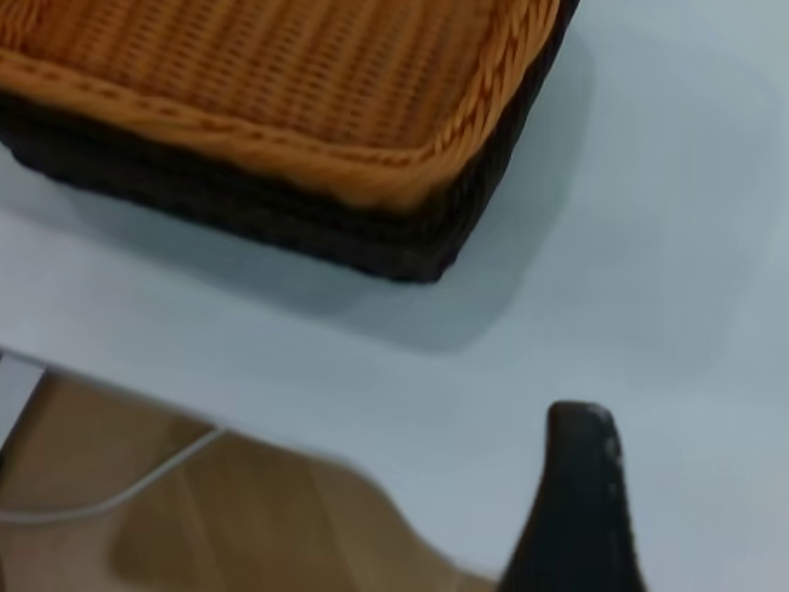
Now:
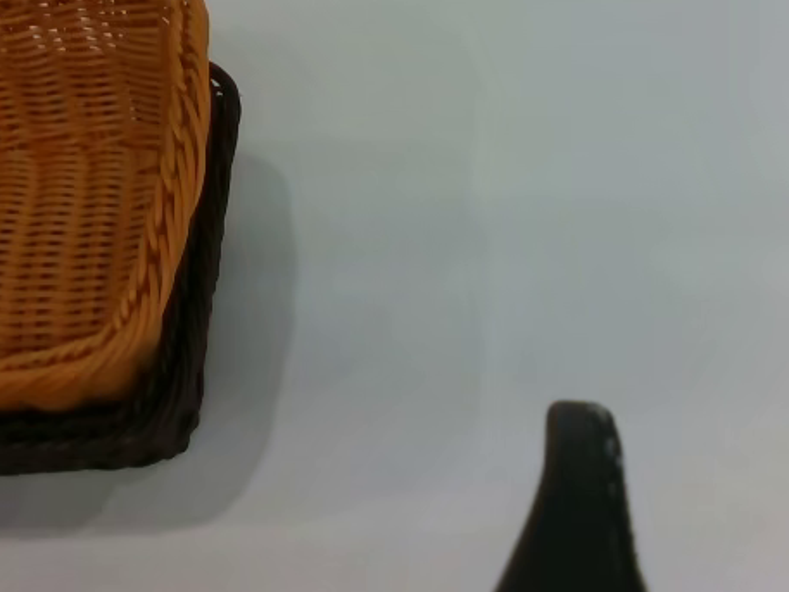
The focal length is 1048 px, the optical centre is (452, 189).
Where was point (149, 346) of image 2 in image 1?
[450, 176]
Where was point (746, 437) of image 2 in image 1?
out of view
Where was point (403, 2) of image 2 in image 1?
out of view
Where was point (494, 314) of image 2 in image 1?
[771, 259]
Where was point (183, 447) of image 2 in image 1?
[435, 280]
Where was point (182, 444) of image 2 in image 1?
[435, 276]
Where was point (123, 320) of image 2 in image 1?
[444, 143]
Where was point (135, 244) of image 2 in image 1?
[455, 77]
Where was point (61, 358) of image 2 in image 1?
[381, 159]
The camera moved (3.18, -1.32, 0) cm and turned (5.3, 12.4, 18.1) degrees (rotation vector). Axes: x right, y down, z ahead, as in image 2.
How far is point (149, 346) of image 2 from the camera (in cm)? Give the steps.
In image 1: (450, 176)
Lens distortion: small
With the camera's turn undone = (450, 176) rotated by (-5.3, -12.4, -18.1) degrees = (234, 310)
Disparity in x = 234 - 149 = 85 px
Pixels from centre = 234 - 452 = -218 px
Depth = (focal length * move right - pixels from centre * move ahead) / disparity = (1048 * 3.18 - (-218) * 0) / 85 = (3332.64 - 0) / 85 = 3332.64 / 85 = 39.2 cm
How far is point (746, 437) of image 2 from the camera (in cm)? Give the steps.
In image 1: out of view, so can't triangulate
Estimated depth: about 48.3 cm
